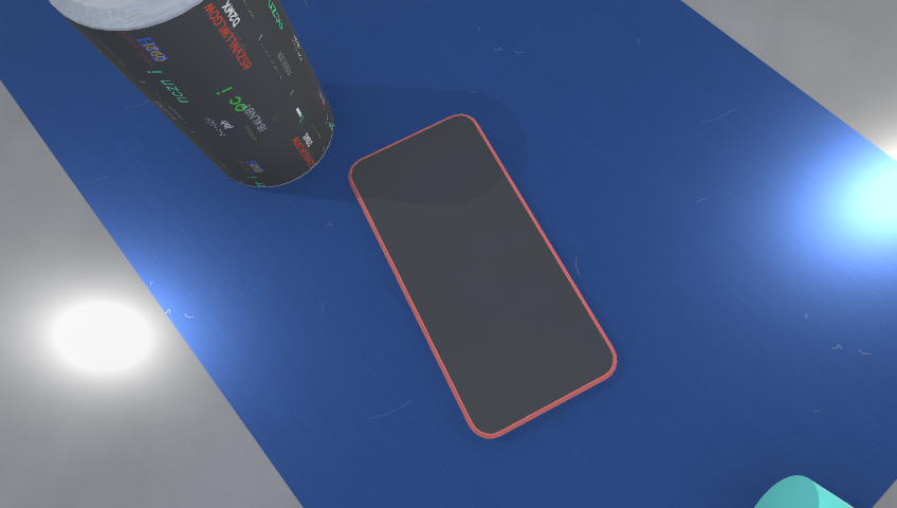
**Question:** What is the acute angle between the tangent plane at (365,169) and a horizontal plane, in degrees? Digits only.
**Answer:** 0

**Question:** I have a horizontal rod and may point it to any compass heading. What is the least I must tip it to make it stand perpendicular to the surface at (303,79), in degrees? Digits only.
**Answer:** 0

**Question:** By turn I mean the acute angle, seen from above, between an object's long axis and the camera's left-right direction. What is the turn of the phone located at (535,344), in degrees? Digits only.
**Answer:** 63

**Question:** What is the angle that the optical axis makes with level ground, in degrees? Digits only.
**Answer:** 72

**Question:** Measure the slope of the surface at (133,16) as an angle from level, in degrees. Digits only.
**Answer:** 45

